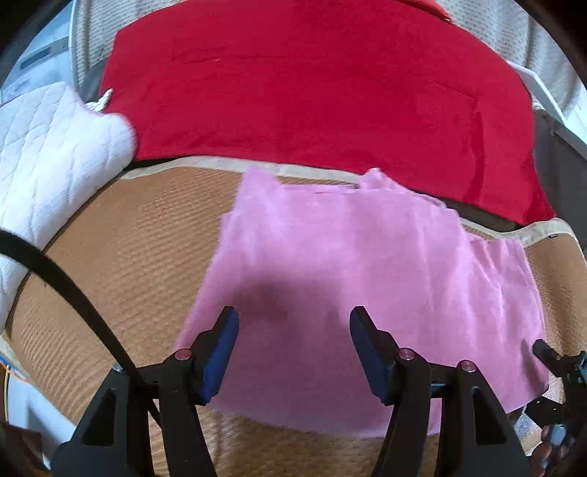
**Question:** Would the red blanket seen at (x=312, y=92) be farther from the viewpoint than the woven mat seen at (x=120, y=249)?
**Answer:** yes

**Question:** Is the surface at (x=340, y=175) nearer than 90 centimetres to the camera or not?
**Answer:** yes

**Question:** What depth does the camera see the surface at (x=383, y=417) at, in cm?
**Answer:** 12 centimetres

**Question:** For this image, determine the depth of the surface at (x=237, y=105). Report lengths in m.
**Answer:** 0.35 metres

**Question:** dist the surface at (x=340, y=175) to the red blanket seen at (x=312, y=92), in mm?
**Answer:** 165 millimetres

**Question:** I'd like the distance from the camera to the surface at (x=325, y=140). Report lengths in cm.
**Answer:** 38 centimetres

